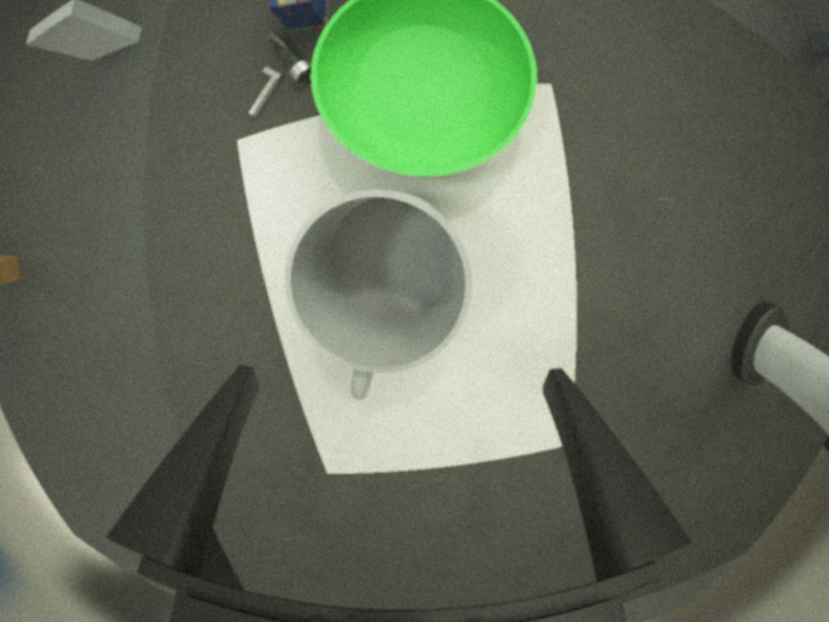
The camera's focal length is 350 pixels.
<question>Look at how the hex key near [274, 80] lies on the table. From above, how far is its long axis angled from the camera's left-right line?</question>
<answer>54°</answer>
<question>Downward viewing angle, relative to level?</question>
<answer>71°</answer>
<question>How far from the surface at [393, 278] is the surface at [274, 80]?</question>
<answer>16 cm</answer>
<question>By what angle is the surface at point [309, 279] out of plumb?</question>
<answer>0°</answer>
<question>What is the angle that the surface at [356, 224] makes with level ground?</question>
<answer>0°</answer>
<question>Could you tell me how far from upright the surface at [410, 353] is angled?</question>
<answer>0°</answer>
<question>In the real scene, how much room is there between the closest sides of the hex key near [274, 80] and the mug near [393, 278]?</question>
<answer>10 cm</answer>
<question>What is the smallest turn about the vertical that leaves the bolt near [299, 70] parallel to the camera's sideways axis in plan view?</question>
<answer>55°</answer>
